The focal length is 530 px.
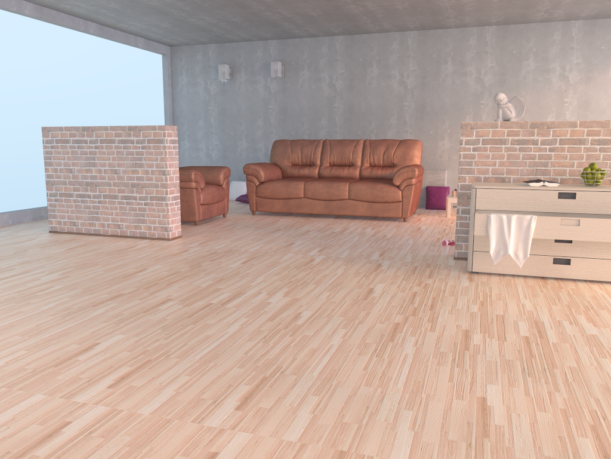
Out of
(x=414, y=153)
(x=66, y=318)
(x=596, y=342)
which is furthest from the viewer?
(x=414, y=153)

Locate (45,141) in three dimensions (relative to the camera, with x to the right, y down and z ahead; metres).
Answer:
(-2.57, -0.86, 5.23)

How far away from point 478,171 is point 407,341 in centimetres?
203

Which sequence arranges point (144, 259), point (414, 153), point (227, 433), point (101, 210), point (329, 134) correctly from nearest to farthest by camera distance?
point (227, 433)
point (144, 259)
point (101, 210)
point (414, 153)
point (329, 134)

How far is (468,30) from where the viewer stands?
722 cm

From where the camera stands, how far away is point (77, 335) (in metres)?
2.48

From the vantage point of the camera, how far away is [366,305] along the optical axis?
9.69ft

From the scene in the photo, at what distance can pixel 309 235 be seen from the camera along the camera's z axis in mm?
5262

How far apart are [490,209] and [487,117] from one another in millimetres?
4188

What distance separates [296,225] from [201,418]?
426cm

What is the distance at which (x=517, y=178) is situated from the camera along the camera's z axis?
3.91 m

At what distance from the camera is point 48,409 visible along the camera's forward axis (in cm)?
179

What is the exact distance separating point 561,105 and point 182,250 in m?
5.41

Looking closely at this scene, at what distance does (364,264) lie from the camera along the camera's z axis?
13.0 ft

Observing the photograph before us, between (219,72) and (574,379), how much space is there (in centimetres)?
734

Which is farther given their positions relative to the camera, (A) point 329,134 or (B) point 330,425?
(A) point 329,134

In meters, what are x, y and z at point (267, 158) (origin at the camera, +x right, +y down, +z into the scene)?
(-0.60, -1.14, 8.43)

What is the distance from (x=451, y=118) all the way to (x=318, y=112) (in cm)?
196

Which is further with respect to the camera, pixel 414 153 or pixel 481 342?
pixel 414 153

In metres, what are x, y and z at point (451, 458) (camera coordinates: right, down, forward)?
(0.42, 0.65, 1.51)

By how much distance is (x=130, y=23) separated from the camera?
7.02 m

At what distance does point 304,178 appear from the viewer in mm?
6890

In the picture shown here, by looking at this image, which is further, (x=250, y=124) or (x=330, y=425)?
(x=250, y=124)
